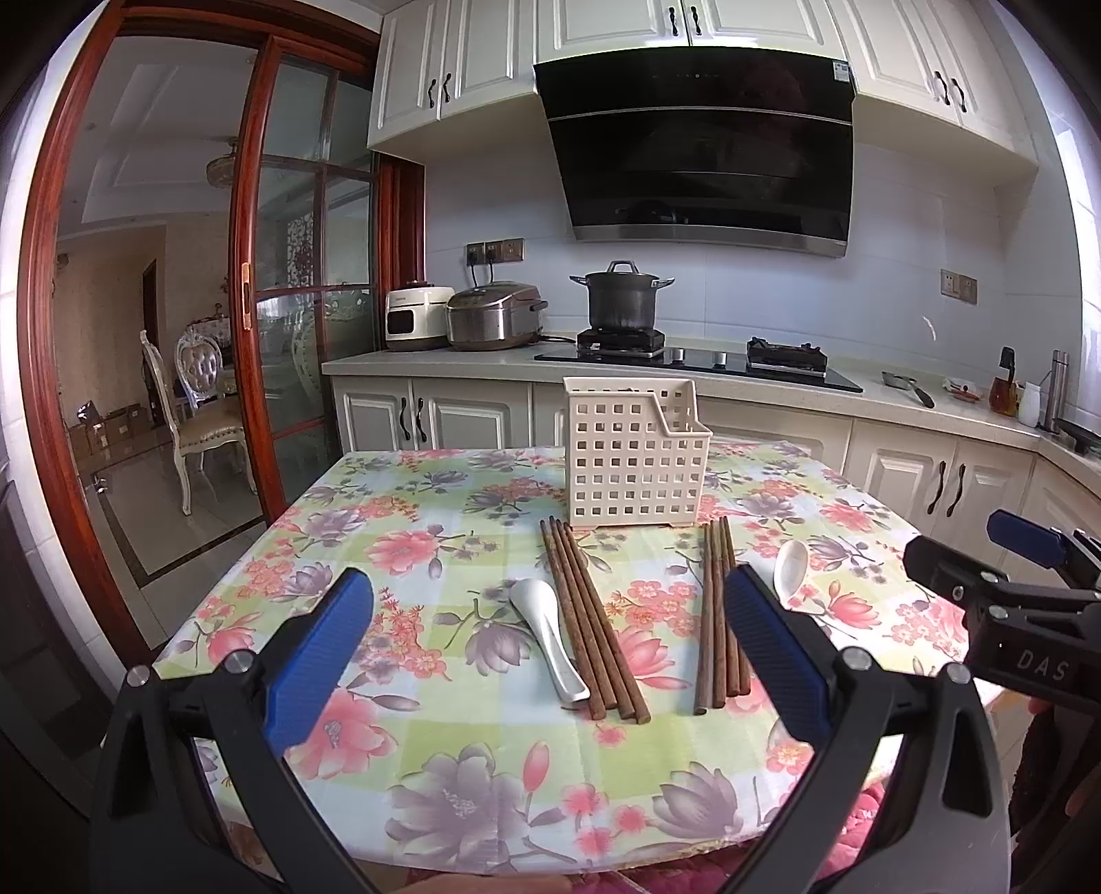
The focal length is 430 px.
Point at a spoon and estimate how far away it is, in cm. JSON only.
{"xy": [533, 597], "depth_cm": 31.3}
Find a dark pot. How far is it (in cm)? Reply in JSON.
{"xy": [621, 299], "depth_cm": 106.5}
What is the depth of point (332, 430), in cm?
156.0
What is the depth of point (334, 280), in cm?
142.5
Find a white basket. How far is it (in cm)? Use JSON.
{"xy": [636, 448], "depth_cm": 41.0}
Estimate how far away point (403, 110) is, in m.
1.095
